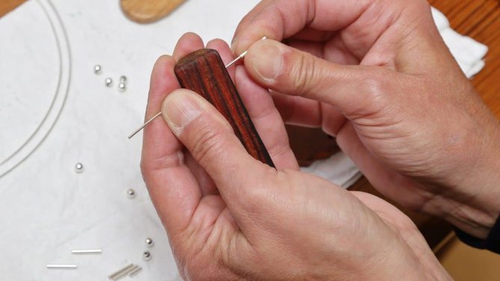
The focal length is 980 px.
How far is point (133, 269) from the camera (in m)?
0.517
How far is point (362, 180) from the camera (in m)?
0.545
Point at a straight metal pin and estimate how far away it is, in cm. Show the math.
Location: (160, 112)
Edges: (127, 137), (265, 37)
Apparent span = √((265 - 127)² + (137 - 37)²) = 170 px
True span ≈ 8.4 cm
Distance = focal length · true span / apparent span = 980 · 8.4 / 170 = 48.4 cm
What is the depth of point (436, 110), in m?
0.472
